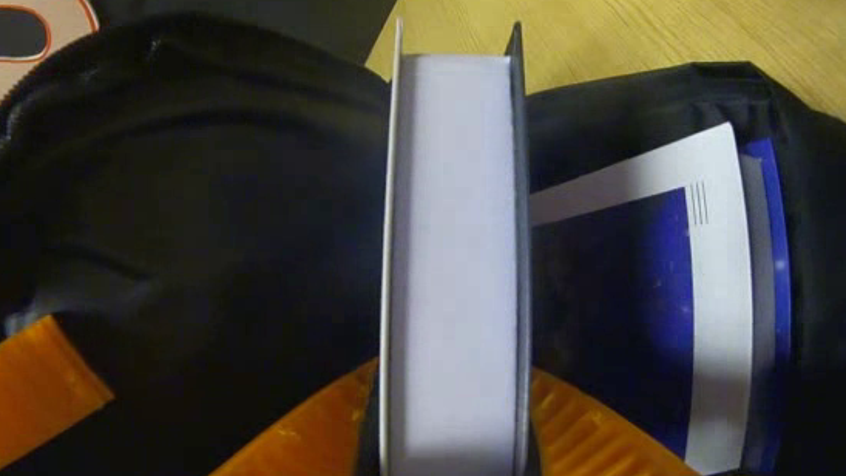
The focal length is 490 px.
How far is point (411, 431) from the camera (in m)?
0.108
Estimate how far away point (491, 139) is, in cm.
13.8
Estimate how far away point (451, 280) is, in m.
0.124
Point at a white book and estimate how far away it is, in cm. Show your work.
Location: (454, 203)
Opposite edges: (383, 315), (527, 315)
Size in the image = 527 − 383 = 144 px
True size ≈ 3.7 cm
Depth = focal length × true size ÷ size in the image = 490 × 3.7 ÷ 144 = 12.6 cm
